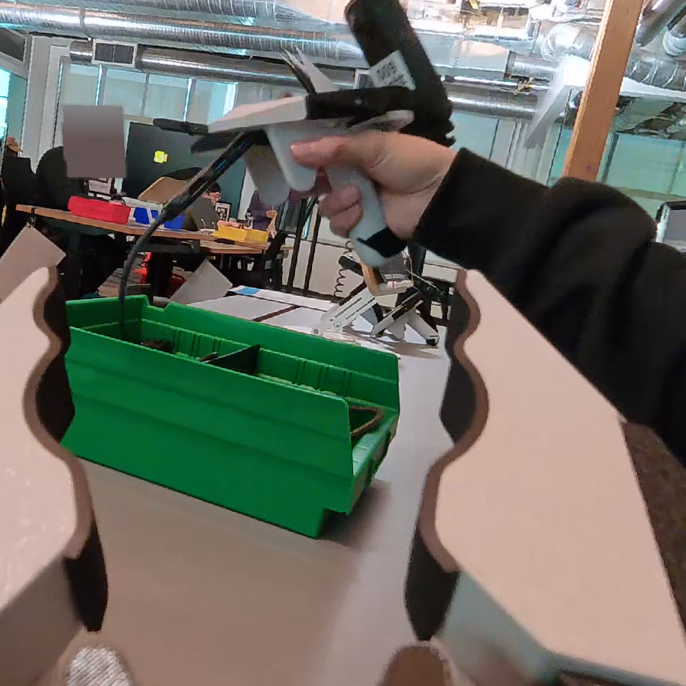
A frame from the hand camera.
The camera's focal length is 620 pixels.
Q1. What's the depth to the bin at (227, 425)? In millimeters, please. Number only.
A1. 415

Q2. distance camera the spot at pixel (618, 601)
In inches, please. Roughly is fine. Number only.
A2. 3

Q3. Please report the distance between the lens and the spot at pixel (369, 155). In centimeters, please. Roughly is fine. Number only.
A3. 43

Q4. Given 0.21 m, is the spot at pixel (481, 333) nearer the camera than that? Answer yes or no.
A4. yes

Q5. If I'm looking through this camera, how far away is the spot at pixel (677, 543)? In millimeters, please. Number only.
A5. 79

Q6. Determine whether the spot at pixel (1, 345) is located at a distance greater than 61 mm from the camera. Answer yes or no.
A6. yes

